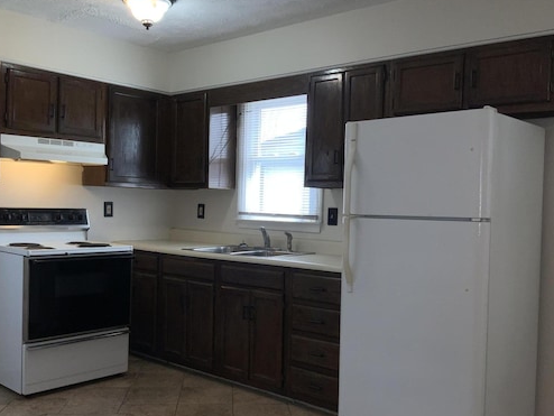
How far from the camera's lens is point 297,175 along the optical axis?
428 centimetres

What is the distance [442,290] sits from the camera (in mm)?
2689

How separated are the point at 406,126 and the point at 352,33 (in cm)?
106

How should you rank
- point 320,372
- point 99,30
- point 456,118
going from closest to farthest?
1. point 456,118
2. point 320,372
3. point 99,30

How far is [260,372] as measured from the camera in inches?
142

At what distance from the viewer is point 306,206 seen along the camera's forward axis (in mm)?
4211

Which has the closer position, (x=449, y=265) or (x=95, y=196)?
(x=449, y=265)

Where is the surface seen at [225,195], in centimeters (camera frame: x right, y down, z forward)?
(-40, -10, 472)

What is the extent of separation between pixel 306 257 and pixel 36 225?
1849 mm

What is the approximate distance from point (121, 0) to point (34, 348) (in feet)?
6.88

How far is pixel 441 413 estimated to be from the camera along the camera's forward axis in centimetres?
269

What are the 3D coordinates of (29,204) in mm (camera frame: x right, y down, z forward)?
(-1714, -24, 4103)

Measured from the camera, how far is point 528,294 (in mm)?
3015

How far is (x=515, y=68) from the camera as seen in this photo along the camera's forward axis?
3.01 meters

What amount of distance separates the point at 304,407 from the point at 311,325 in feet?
1.62

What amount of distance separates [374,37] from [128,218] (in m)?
2.39

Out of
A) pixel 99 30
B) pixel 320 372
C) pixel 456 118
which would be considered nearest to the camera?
pixel 456 118

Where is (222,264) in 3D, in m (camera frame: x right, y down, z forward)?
(-0.35, 0.36, 3.79)

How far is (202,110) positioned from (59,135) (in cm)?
106

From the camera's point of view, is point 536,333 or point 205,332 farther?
point 205,332

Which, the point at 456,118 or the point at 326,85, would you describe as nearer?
the point at 456,118

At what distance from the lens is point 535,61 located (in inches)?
116

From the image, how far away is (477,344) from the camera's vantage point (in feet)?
8.56
